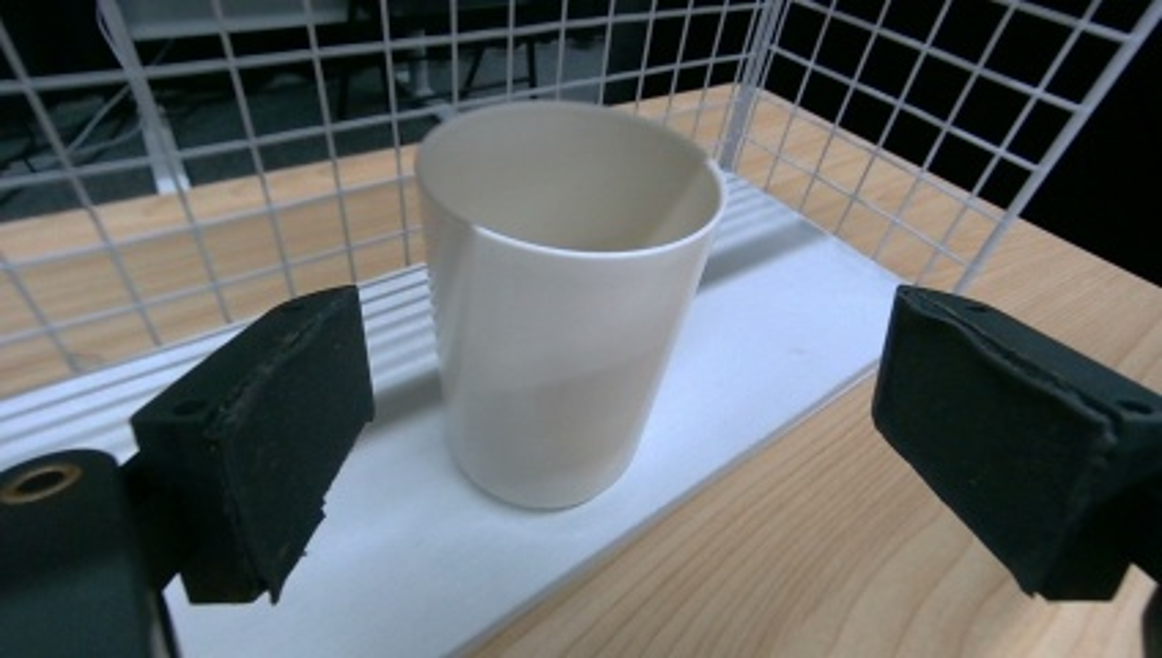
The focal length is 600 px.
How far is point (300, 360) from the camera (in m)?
0.077
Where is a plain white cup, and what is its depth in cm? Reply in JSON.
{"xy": [571, 300], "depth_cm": 12.1}
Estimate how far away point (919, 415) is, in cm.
8.8
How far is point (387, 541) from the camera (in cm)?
17.5
